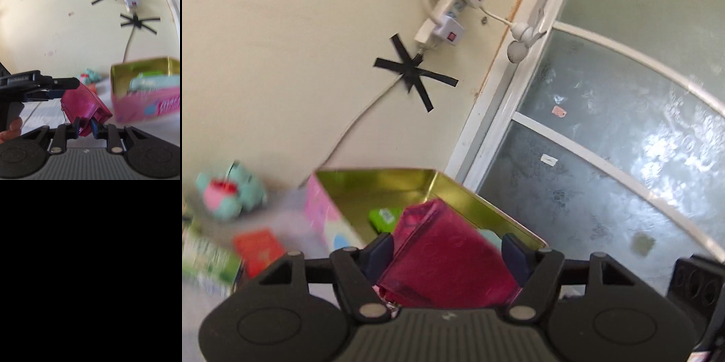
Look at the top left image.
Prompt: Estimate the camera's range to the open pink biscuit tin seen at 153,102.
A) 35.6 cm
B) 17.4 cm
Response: B

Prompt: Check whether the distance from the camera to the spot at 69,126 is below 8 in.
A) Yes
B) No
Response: A

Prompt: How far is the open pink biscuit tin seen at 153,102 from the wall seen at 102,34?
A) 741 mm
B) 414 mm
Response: B

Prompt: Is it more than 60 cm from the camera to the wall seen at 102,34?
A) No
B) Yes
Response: A

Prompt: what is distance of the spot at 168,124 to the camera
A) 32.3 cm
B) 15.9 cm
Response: B

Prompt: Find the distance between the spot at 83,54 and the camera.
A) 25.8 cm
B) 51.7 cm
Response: B

